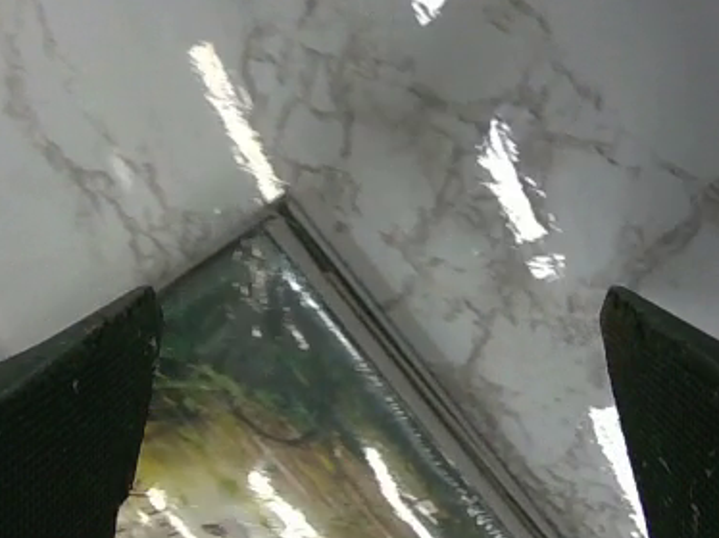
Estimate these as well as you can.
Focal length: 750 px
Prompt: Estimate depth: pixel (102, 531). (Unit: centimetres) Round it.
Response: Around 12 centimetres.

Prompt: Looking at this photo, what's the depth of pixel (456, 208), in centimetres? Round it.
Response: About 16 centimetres from the camera.

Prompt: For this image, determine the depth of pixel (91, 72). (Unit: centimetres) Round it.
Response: 19 centimetres from the camera.

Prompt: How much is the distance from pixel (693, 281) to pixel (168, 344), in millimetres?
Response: Around 129 millimetres.

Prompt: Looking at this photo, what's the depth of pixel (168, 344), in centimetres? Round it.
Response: The depth is 20 centimetres.

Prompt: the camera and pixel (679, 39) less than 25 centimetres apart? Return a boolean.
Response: True

